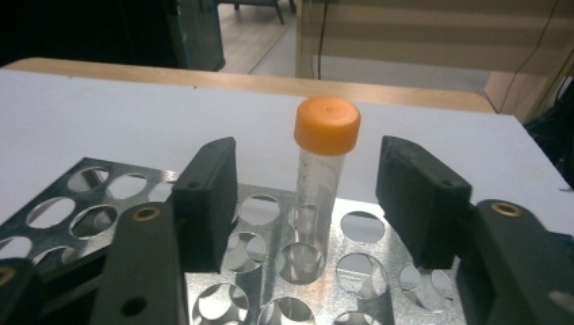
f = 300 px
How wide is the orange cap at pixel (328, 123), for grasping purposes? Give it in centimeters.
2.0
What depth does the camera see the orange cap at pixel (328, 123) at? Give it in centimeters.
9.0
